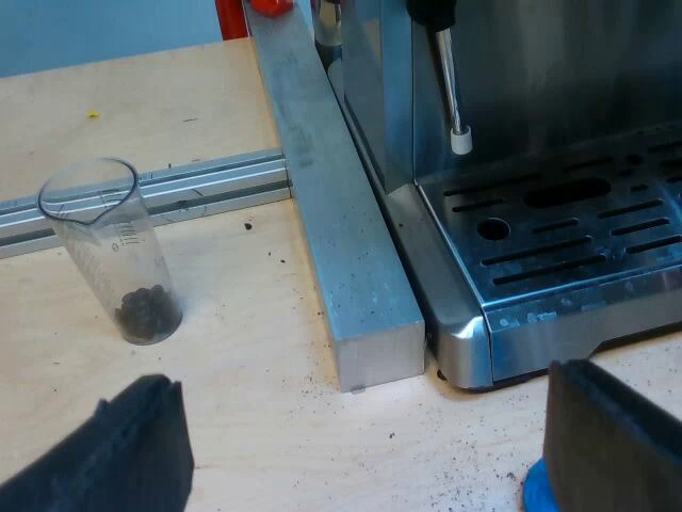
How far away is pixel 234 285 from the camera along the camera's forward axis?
445 mm

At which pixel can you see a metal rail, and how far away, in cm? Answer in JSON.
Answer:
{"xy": [203, 184], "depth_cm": 47.8}

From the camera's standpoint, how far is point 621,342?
0.39 meters

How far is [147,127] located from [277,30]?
0.15 metres

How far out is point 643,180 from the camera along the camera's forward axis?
405mm

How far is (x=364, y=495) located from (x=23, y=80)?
55.5 centimetres

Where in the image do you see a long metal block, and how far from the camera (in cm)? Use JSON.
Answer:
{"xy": [341, 245], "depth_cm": 39.2}

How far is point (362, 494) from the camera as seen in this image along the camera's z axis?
1.108ft

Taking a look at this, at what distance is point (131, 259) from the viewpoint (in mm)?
361

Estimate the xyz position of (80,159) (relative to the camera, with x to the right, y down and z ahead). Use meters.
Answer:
(-0.230, -0.096, 0.556)

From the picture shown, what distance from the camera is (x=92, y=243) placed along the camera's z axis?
0.34m

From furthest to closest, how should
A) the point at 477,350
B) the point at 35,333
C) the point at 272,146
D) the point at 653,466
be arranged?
the point at 272,146
the point at 35,333
the point at 477,350
the point at 653,466

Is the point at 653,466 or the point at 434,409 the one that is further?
the point at 434,409

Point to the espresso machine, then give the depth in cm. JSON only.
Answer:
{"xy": [533, 149], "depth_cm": 43.1}

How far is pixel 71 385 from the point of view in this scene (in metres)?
0.40

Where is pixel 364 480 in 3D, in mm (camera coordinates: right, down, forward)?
(8, 110, 343)

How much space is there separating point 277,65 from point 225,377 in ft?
0.92

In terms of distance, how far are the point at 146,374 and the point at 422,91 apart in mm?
242

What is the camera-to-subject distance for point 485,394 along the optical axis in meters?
0.37

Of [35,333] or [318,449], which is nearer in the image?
[318,449]

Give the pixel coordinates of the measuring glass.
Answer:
[112,256]
